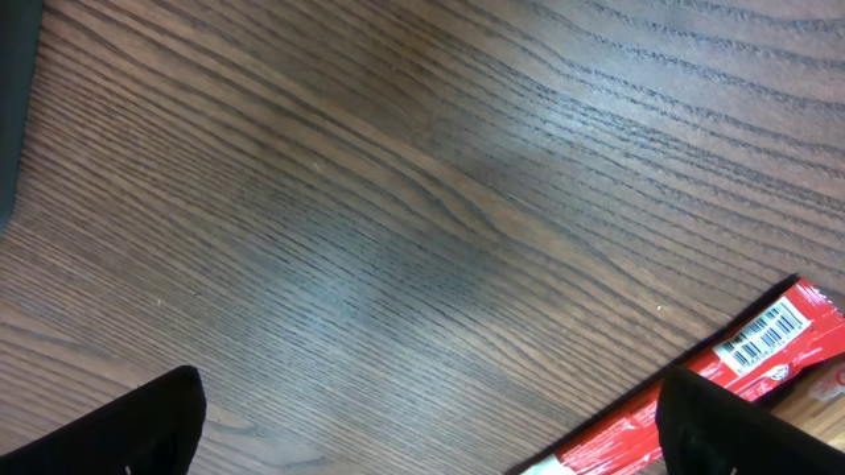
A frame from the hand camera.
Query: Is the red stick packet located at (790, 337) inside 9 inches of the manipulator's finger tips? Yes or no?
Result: yes
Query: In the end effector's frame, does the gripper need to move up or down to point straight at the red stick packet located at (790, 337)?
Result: down
